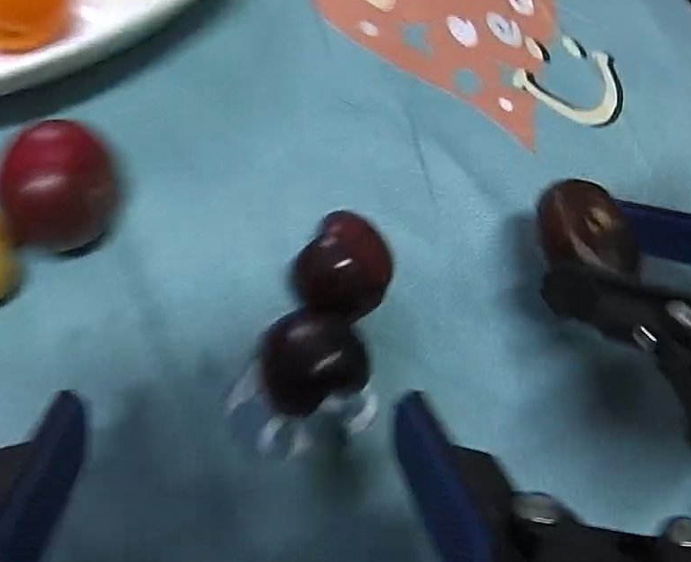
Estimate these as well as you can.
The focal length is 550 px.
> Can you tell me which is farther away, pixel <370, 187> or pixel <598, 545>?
Pixel <370, 187>.
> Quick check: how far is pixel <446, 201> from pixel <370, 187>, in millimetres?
31 mm.
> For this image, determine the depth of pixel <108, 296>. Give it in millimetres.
156 mm.
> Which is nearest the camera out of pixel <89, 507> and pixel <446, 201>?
Pixel <89, 507>.
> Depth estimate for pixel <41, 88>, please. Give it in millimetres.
170 mm.
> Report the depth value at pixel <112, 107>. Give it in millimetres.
176 mm.
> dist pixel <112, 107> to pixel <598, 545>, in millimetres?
191 mm.
